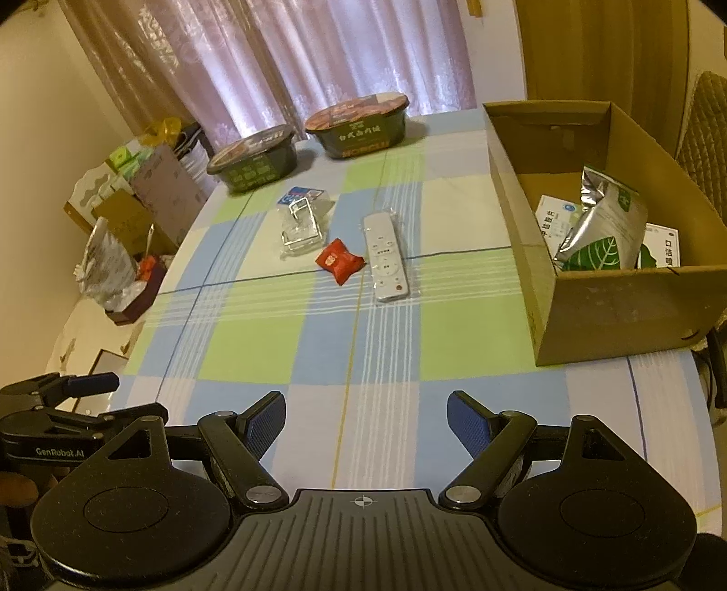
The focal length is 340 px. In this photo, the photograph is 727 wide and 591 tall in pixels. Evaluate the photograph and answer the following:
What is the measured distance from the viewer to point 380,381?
1.108 ft

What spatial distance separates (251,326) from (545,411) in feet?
1.209

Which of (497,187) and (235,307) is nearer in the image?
(497,187)

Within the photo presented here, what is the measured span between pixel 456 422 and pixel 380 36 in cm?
159.0

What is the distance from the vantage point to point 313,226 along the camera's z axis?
495 mm

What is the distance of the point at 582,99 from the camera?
0.583 m

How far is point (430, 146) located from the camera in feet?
1.965

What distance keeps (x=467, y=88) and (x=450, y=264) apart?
4.418ft

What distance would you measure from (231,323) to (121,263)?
96.1 centimetres

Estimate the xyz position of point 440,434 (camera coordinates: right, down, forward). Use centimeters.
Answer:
(7.0, 12.5, 28.5)

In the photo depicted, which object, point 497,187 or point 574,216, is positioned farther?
point 497,187

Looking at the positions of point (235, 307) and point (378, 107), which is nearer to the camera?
point (235, 307)

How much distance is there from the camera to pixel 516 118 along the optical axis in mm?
405

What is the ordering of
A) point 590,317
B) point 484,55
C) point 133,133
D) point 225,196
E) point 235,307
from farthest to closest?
point 133,133 → point 484,55 → point 225,196 → point 235,307 → point 590,317

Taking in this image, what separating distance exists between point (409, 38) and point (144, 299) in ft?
4.899

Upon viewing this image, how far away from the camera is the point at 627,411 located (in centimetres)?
23.3

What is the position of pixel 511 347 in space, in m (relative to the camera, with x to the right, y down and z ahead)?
(0.149, 0.051, 0.317)

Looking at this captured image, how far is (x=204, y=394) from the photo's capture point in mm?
388

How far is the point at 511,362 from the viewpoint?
30.7 cm

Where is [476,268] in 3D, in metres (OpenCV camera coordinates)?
(0.136, -0.034, 0.395)

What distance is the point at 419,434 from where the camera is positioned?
290 millimetres

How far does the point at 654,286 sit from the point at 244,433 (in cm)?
27.5

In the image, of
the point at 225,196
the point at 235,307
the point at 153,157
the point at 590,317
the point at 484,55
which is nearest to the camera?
the point at 590,317
